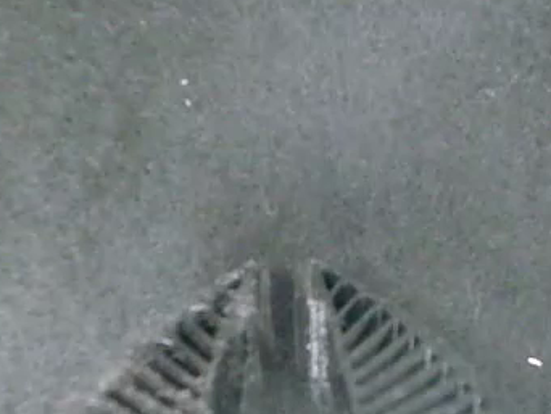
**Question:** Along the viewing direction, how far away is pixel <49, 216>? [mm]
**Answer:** 124 millimetres

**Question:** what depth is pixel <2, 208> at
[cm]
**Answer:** 12.3 centimetres

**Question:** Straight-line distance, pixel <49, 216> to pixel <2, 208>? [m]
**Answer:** 0.007 metres

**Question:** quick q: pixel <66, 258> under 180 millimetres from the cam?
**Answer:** yes

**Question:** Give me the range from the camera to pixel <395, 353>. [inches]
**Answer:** 4.0 inches

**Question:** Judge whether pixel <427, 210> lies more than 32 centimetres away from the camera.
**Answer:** no

